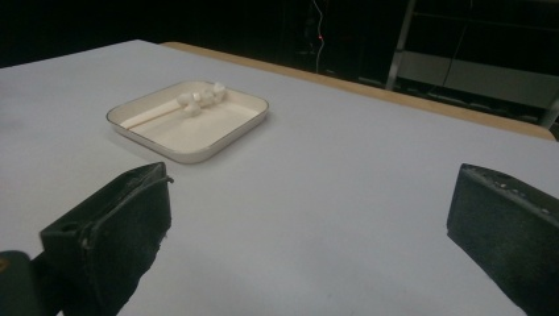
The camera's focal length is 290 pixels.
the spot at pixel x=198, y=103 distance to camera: 39.2 centimeters
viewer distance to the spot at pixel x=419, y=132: 35.3 centimeters
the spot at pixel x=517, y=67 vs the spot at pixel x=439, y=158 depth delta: 104.3 centimeters
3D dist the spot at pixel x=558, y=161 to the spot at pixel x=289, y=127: 29.7 centimeters
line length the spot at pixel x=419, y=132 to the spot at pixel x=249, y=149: 21.1 centimeters
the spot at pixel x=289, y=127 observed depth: 35.3 centimeters
